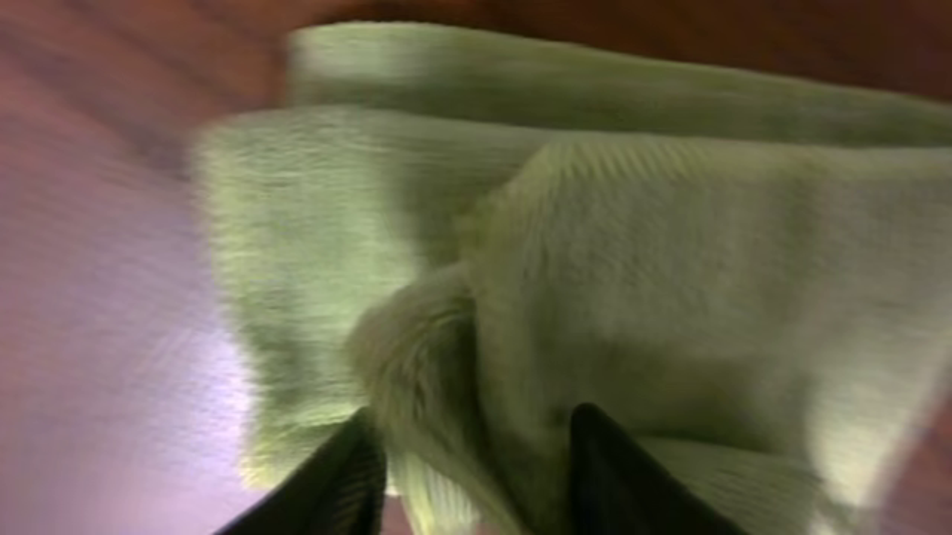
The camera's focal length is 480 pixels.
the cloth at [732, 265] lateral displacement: 6.0 cm to the right
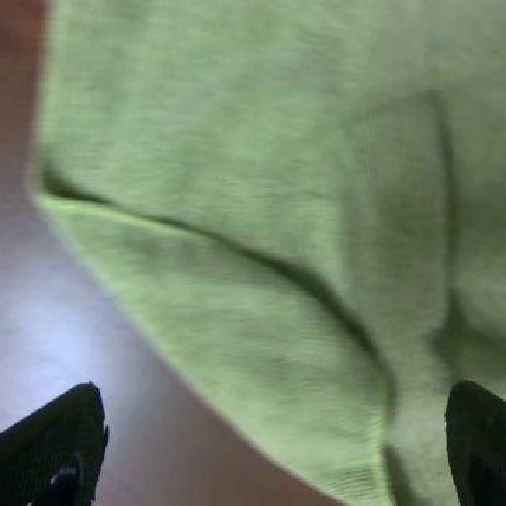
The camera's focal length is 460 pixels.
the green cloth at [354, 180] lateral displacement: 3.9 cm to the right
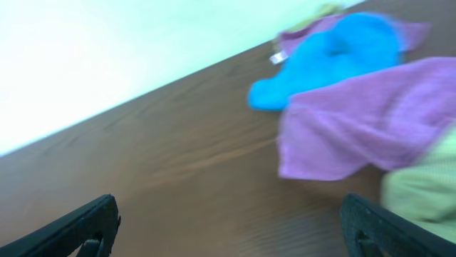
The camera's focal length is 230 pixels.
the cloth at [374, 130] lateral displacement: 15.0 cm to the right
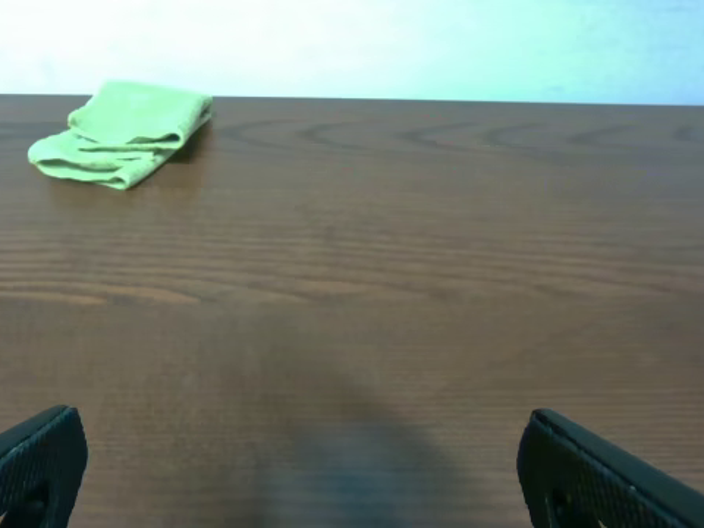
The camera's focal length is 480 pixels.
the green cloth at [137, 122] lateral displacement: 15.7 cm to the left
